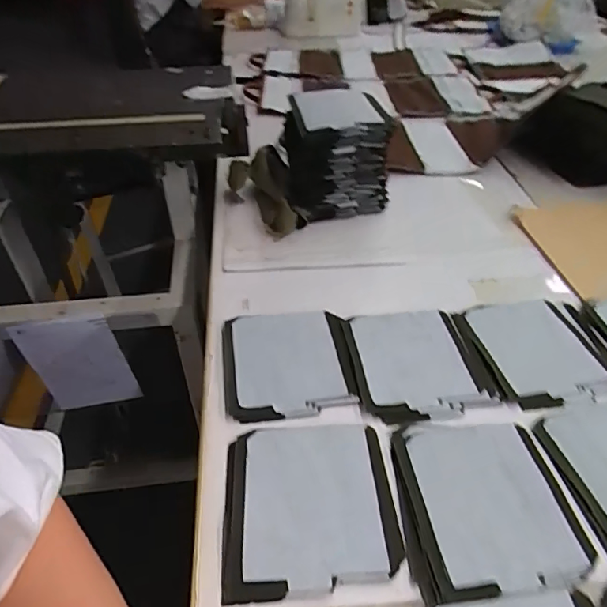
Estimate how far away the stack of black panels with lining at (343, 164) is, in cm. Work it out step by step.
Edge pixels: (334, 89), (334, 219)
Actual size ≈ 19.6 cm
Size in the image = 219 − 89 = 130 px
Focal length ≈ 470 px
Depth = focal length × actual size / size in the image = 470 × 19.6 / 130 = 70.9 cm
